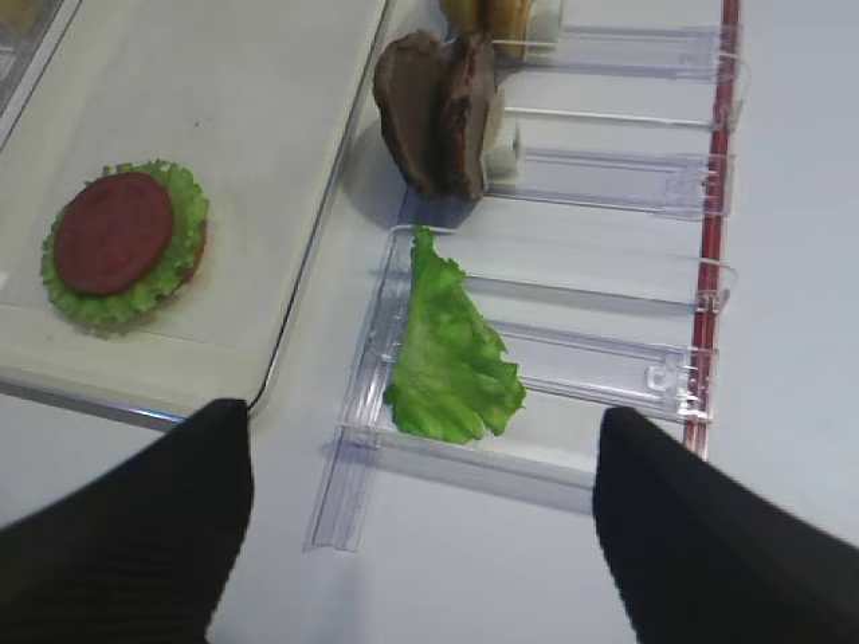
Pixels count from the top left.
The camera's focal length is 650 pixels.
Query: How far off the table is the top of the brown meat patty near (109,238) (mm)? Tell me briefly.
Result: Its top is 32 mm up.
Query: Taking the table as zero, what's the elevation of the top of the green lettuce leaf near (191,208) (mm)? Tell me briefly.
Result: Its top is 28 mm up.
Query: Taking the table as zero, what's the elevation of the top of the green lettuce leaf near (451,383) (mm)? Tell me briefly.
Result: It reaches 99 mm.
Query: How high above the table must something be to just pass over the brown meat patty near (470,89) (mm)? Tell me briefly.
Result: Its top is 95 mm up.
